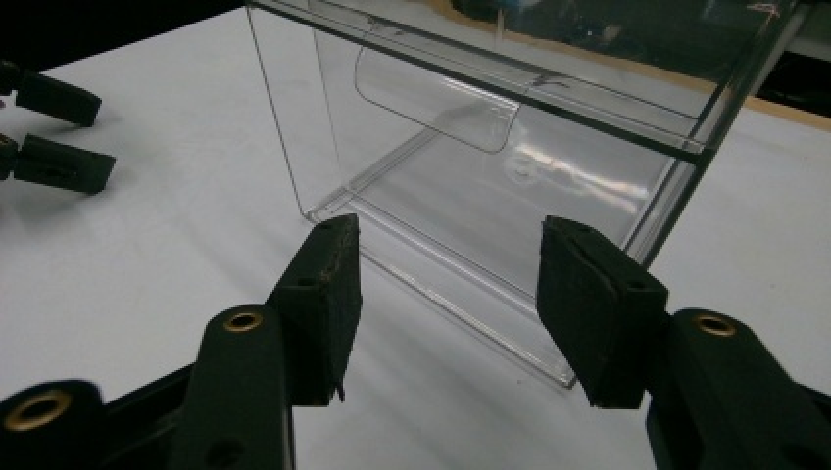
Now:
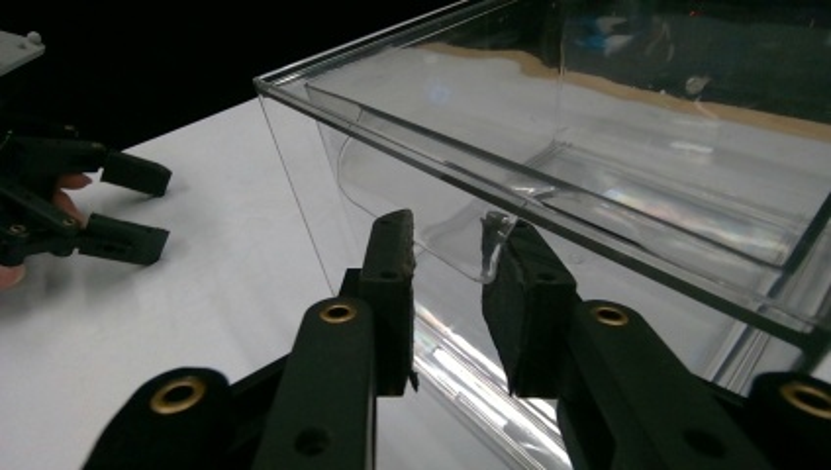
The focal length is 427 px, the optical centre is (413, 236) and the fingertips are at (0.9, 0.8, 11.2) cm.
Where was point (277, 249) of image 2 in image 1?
[236, 177]
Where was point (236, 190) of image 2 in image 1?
[178, 122]
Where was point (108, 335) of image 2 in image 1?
[63, 261]
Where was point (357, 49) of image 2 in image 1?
out of view
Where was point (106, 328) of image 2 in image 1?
[59, 254]
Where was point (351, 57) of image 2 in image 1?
out of view
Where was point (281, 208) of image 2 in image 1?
[232, 139]
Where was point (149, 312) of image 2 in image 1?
[106, 237]
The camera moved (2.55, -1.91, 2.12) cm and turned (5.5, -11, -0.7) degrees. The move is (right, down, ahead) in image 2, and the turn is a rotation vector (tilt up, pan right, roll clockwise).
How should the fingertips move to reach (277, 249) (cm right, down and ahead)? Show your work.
In image 1: (236, 177)
Lens distortion: small
Corrected for the turn = (236, 177) rotated by (-5.5, 11, 0.7) degrees = (328, 219)
Shift in x = 328 - 277 = 51 px
Pixels from centre = 328 - 413 = -85 px
Depth = (focal length × move right - pixels from centre × move ahead) / shift = (427 × 2.55 - (-85) × 2.12) / 51 = (1088.85 - (-180.2)) / 51 = 1269.05 / 51 = 24.9 cm
Right of the camera = (x - centre x) × depth / focal length = (277 - 413) × 24.9 / 427 = -7.9 cm
Down from the camera = (y - centre y) × depth / focal length = (249 - 236) × 24.9 / 427 = 0.8 cm
From the fingertips = (right, down, depth) - fingertips = (-7.9, 0.8, 24.9) - (0.9, 0.8, 11.2) = (-8.8, 0.0, 13.7) cm
Would the fingertips close on that exact spot? no
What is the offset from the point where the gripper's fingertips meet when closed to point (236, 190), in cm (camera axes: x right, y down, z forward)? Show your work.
In image 1: (178, 122)
Lens distortion: small
Corrected for the turn = (178, 122) rotated by (-5.5, 11, 0.7) degrees = (280, 170)
Shift in x = 280 - 236 = 44 px
Pixels from centre = 280 - 413 = -133 px
Depth = (focal length × move right - pixels from centre × move ahead) / shift = (427 × 2.55 - (-133) × 2.12) / 44 = (1088.85 - (-281.96)) / 44 = 1370.81 / 44 = 31.2 cm
Right of the camera = (x - centre x) × depth / focal length = (236 - 413) × 31.2 / 427 = -12.9 cm
Down from the camera = (y - centre y) × depth / focal length = (190 - 236) × 31.2 / 427 = -3.4 cm
From the fingertips = (right, down, depth) - fingertips = (-12.9, -3.4, 31.2) - (0.9, 0.8, 11.2) = (-13.8, -4.2, 20.0) cm
Would the fingertips close on that exact spot? no
